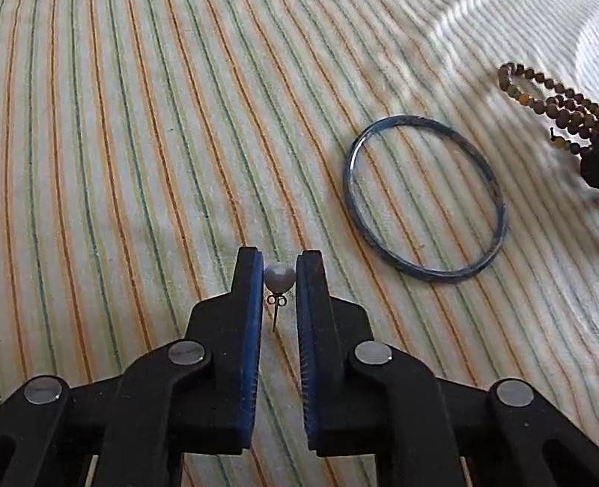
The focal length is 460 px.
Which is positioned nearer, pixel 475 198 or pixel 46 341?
pixel 46 341

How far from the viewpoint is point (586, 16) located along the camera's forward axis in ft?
0.901

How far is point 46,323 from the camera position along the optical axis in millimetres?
121

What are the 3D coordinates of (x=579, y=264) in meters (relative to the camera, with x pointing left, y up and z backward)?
(-0.122, -0.015, -0.176)

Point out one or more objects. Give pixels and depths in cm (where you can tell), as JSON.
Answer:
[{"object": "blue bangle", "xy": [426, 196]}, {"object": "pearl stud earring", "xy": [278, 277], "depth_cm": 13.0}, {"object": "striped towel", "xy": [95, 123], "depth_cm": 15.3}]

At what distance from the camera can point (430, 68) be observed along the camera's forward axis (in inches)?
8.00

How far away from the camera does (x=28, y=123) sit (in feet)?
0.479

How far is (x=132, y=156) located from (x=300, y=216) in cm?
6.2

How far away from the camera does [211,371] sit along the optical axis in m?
0.077

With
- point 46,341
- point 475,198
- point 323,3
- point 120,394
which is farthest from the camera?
point 323,3

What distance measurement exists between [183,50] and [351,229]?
0.336 feet

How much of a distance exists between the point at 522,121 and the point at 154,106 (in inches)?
6.71

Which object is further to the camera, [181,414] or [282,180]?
[282,180]

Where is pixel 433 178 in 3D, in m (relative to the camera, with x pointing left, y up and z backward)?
(-0.053, 0.024, -0.175)

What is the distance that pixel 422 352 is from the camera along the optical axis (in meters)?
0.144

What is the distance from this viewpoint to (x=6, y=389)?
0.358 feet

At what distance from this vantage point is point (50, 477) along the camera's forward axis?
5.3 cm

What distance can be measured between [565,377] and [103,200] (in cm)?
17.8
